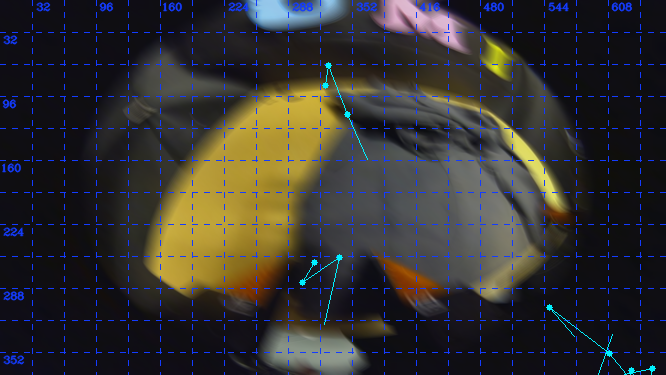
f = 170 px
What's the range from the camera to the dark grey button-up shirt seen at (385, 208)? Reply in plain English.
As far as I can tell, the dark grey button-up shirt seen at (385, 208) is 6.7 in from the camera.
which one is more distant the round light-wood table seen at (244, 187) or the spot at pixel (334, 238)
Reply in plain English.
From the camera's viewpoint, the farther of the round light-wood table seen at (244, 187) and the spot at pixel (334, 238) is the round light-wood table seen at (244, 187).
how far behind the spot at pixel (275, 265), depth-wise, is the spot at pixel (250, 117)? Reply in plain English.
Depth-wise, the spot at pixel (250, 117) exceeds the spot at pixel (275, 265) by 9.6 in.
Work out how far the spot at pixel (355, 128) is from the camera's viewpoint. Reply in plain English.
As far as I can tell, the spot at pixel (355, 128) is 10.0 in from the camera.
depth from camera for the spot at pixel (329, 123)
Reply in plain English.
Along the camera's viewing axis, the spot at pixel (329, 123) is 11.4 in out.
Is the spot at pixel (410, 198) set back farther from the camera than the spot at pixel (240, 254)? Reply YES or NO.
YES
